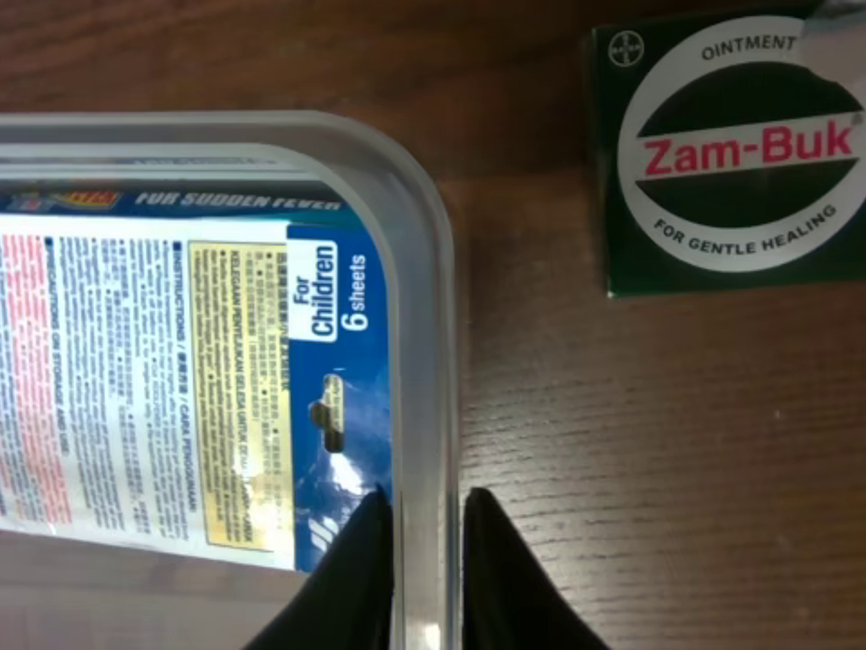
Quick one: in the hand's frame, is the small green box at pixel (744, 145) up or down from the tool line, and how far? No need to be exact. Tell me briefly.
Move 5 centimeters up.

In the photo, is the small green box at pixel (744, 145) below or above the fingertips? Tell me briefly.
The small green box at pixel (744, 145) appears above the fingertips in the photo.

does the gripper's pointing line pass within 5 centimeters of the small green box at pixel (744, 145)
nope

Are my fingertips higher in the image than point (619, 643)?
Yep.

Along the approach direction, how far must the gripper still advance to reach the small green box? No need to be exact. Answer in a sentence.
Ignoring sideways offset, the small green box is ahead of the fingertips along the approach axis by 6 centimeters.

